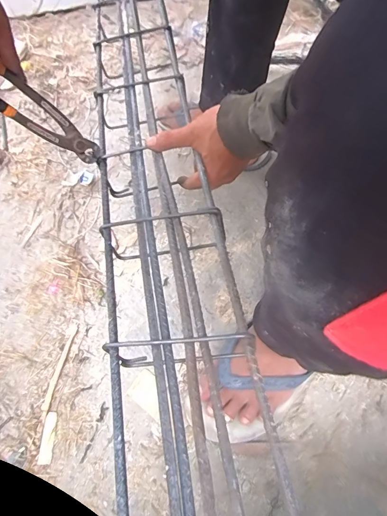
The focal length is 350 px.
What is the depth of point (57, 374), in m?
0.511
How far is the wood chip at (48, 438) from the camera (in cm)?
46.3
